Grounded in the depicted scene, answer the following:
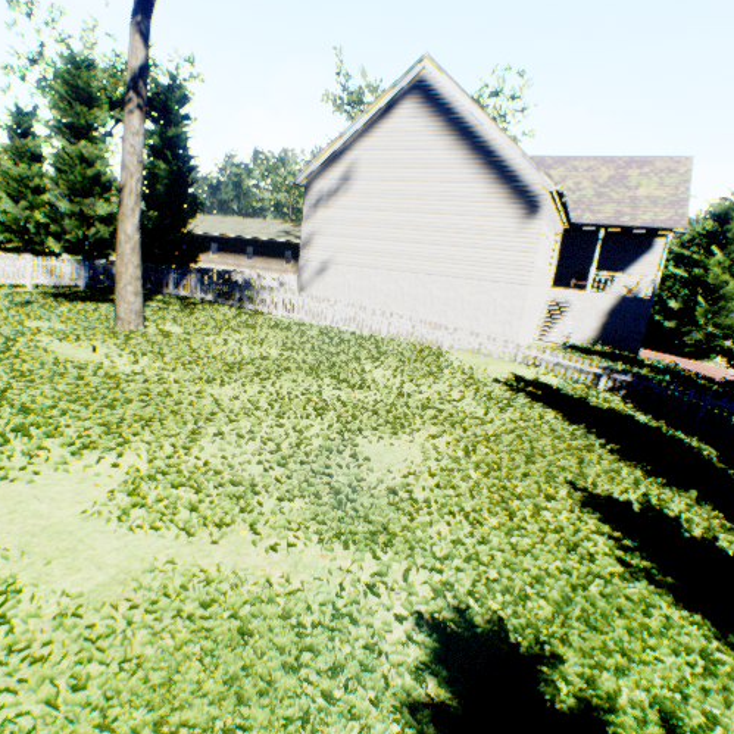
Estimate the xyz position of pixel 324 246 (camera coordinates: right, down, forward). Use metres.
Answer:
(-1.99, -5.42, 21.60)

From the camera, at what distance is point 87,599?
3.61 m

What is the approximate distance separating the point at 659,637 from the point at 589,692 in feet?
4.59

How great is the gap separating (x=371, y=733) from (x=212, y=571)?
77.9 inches

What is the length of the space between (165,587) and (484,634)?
2.93m

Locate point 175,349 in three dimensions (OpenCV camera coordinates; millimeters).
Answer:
(-4943, -441, 11842)

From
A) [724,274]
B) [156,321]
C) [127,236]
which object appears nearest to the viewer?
[127,236]

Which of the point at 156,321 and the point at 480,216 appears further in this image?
the point at 480,216

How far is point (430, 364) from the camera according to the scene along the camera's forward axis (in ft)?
48.0

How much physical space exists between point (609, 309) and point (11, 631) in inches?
1115

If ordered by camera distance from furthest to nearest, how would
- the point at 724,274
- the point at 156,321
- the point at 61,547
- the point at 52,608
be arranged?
the point at 724,274
the point at 156,321
the point at 61,547
the point at 52,608

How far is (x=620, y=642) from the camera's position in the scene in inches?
183

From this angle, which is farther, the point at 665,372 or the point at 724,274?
the point at 724,274

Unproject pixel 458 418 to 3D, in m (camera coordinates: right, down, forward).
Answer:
(1.89, 1.10, 9.99)

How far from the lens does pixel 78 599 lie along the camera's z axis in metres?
3.59

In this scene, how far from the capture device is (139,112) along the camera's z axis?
12843 mm

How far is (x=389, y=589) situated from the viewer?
4.51 meters

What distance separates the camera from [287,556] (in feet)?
15.3

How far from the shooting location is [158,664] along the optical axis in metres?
3.17

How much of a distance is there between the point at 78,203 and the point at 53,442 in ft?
102

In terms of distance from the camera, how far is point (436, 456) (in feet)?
26.1

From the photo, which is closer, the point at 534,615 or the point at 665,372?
the point at 534,615

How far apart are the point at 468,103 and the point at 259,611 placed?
61.4ft
